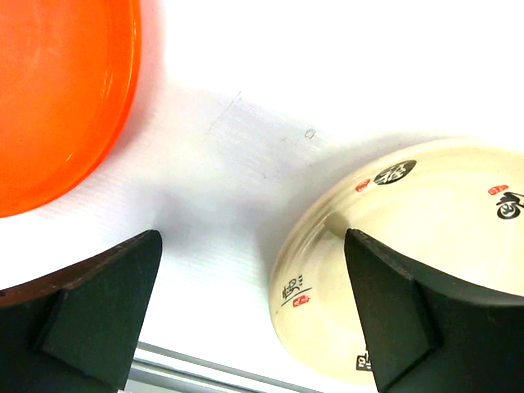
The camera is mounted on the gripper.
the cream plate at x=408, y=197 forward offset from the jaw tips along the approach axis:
1.1 cm
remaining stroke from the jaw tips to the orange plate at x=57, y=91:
1.8 cm
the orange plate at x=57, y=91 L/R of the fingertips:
left
